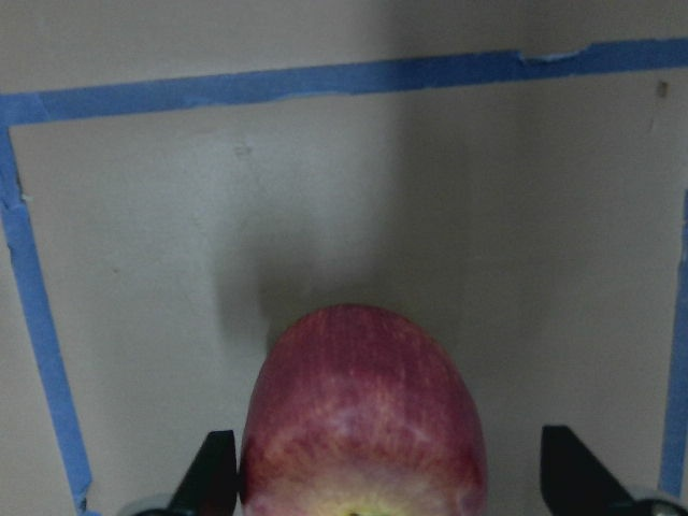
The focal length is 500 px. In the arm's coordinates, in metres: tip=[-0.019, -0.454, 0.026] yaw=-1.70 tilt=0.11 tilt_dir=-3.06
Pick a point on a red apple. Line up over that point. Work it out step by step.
Red apple: pixel (361, 414)
Spot straight below the gripper: (385, 438)
Offset right in the picture ≈ -0.009 m
Offset up in the picture ≈ 0.022 m
Picture right, in the arm's axes = (cos(yaw), sin(yaw)) = (cos(-1.70), sin(-1.70)) = (-0.129, -0.992)
Picture up, in the arm's axes = (-sin(yaw), cos(yaw)) = (0.992, -0.129)
Move = offset right × picture right + offset up × picture up = -0.009 × (-0.129, -0.992) + 0.022 × (0.992, -0.129) = (0.023, 0.006) m
New position = tip + move = (-0.019, -0.454) + (0.023, 0.006) = (0.004, -0.448) m
Length of the move = √(0.023² + 0.006²) = 0.024 m
Lined up before the move (within 0.02 m)? 0.024 ≥ 0.02, so no
